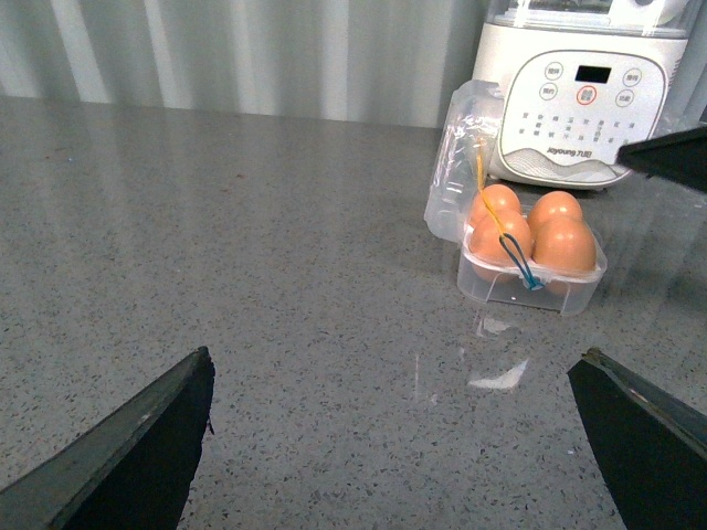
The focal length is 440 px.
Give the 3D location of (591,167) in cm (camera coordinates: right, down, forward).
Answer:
(25.8, -11.3, 47.4)

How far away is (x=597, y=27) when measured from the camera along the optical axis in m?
0.44

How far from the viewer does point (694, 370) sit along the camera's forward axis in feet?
0.90

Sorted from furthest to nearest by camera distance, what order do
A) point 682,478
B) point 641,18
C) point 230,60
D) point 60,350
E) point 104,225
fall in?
point 230,60, point 641,18, point 104,225, point 60,350, point 682,478

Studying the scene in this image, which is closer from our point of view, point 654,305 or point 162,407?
point 162,407

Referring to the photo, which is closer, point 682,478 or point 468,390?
point 682,478

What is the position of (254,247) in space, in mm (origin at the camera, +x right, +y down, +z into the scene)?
(-84, -20, 376)

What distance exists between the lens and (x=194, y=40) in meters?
0.70

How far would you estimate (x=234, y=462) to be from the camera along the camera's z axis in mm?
207

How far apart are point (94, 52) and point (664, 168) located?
836mm

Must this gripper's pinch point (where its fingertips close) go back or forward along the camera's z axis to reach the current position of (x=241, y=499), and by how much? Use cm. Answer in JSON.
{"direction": "forward", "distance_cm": 9.1}

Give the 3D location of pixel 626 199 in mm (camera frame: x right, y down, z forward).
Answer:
(323, -86, 516)

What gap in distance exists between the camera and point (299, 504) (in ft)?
0.63

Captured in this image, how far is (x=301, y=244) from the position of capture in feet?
1.26

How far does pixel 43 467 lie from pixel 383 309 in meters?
0.26

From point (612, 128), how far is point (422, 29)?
0.35 meters

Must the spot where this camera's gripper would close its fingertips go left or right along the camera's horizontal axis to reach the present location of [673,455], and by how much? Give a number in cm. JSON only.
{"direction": "right", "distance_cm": 4.5}

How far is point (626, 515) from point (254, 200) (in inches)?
16.69

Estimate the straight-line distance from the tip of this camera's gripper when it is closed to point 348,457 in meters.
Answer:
0.13

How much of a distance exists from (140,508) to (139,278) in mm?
288

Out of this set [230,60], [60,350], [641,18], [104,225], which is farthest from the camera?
[230,60]

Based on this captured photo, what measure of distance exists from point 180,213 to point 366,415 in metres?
0.29

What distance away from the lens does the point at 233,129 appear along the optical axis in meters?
0.68

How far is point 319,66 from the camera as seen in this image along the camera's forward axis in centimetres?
71.3

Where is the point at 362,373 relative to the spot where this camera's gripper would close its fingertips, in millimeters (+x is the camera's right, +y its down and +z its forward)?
(-3, 38, 157)

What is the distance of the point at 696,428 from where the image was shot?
0.238 feet
